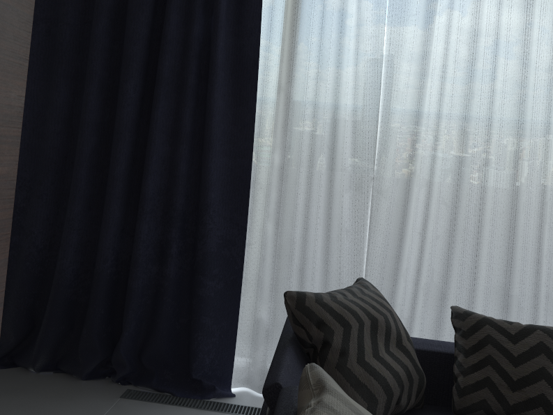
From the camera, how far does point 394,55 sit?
298cm

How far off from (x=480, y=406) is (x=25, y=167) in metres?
2.36

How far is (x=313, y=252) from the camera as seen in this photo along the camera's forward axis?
3112mm

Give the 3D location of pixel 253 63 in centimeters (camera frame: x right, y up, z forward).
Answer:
(-11, 71, 299)

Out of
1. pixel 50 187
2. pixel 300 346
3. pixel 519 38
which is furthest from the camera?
pixel 50 187

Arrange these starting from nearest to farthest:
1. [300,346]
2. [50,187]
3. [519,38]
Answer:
[300,346], [519,38], [50,187]

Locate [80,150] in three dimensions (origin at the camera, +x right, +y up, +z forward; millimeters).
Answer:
(-980, 285, 3049)

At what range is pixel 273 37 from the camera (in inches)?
120

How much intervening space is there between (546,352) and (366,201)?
3.51ft

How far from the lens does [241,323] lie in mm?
3164

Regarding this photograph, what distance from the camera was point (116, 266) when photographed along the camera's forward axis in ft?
10.3

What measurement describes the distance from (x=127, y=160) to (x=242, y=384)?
1.27 m

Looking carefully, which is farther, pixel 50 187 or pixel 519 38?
pixel 50 187

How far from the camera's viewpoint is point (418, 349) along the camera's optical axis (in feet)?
7.95

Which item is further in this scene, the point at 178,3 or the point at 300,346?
the point at 178,3

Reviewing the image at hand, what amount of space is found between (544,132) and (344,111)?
37.5 inches

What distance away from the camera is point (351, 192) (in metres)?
3.05

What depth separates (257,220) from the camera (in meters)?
3.12

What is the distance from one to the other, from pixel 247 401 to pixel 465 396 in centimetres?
120

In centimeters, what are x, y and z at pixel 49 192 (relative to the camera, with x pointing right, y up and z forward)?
(-115, 8, 312)

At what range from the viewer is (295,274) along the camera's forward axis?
10.2 feet

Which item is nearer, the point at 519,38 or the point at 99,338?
the point at 519,38

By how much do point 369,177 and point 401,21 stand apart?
780 mm
